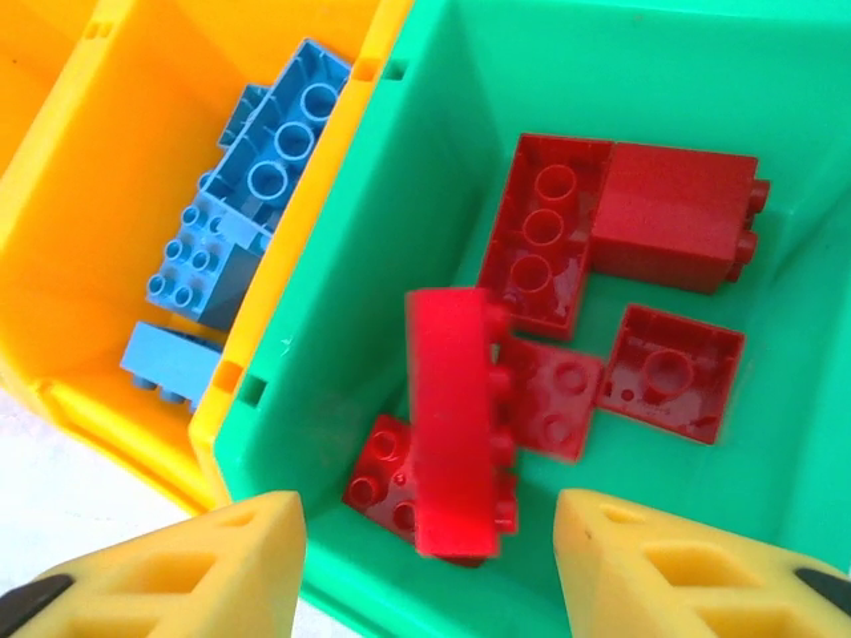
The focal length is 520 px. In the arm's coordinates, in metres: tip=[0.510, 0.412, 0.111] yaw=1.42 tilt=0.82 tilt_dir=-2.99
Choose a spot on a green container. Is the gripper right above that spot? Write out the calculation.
Green container: pixel (400, 174)
Going straight down, the gripper lands at: (472, 510)
Error right in the picture ~ -0.012 m
Error up in the picture ~ 0.086 m
Picture right, in the arm's axes = (cos(yaw), sin(yaw)) = (cos(1.42), sin(1.42)) = (0.150, 0.989)
Picture up, in the arm's axes = (-sin(yaw), cos(yaw)) = (-0.989, 0.150)
Move = error right * picture right + error up * picture up = -0.012 * (0.150, 0.989) + 0.086 * (-0.989, 0.150) = (-0.087, 0.001) m
New position = tip + move = (0.510, 0.412) + (-0.087, 0.001) = (0.423, 0.413) m
Length of the move = sqrt((-0.087)**2 + 0.001**2) = 0.087 m
Lined up (within 0.02 m)? 0.087 >= 0.02, so no
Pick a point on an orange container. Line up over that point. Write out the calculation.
Orange container: pixel (121, 200)
Going straight down, the gripper lands at: (472, 510)
Error right in the picture ~ -0.135 m
Error up in the picture ~ 0.113 m
Picture right, in the arm's axes = (cos(yaw), sin(yaw)) = (cos(1.42), sin(1.42)) = (0.150, 0.989)
Picture up, in the arm's axes = (-sin(yaw), cos(yaw)) = (-0.989, 0.150)
Move = error right * picture right + error up * picture up = -0.135 * (0.150, 0.989) + 0.113 * (-0.989, 0.150) = (-0.132, -0.117) m
New position = tip + move = (0.510, 0.412) + (-0.132, -0.117) = (0.378, 0.295) m
Length of the move = sqrt((-0.132)**2 + (-0.117)**2) = 0.176 m
Lined up before moving (within 0.02 m)? 0.176 >= 0.02, so no
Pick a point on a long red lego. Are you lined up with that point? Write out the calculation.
Long red lego: pixel (459, 419)
Going straight down, the gripper lands at: (472, 510)
Error right in the picture ~ -0.001 m
Error up in the picture ~ 0.022 m
Picture right, in the arm's axes = (cos(yaw), sin(yaw)) = (cos(1.42), sin(1.42)) = (0.150, 0.989)
Picture up, in the arm's axes = (-sin(yaw), cos(yaw)) = (-0.989, 0.150)
Move = error right * picture right + error up * picture up = -0.001 * (0.150, 0.989) + 0.022 * (-0.989, 0.150) = (-0.022, 0.002) m
New position = tip + move = (0.510, 0.412) + (-0.022, 0.002) = (0.488, 0.414) m
Length of the move = sqrt((-0.022)**2 + 0.002**2) = 0.022 m
Lined up (within 0.02 m)? 0.022 >= 0.02, so no
